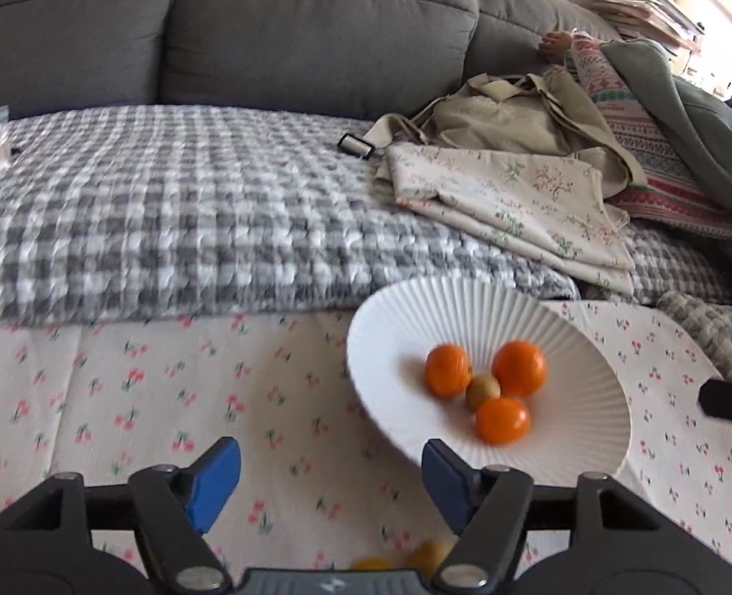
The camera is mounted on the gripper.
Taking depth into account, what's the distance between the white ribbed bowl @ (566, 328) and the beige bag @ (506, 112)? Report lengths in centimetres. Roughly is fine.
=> ~47 centimeters.
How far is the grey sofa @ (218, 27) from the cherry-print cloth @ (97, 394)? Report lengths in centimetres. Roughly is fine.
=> ~70 centimeters.
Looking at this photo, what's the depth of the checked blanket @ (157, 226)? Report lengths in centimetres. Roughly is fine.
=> ~34 centimeters.
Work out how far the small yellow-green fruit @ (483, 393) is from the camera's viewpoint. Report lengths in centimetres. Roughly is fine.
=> ~30 centimeters.
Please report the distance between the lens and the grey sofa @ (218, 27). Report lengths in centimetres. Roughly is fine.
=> ~68 centimeters.
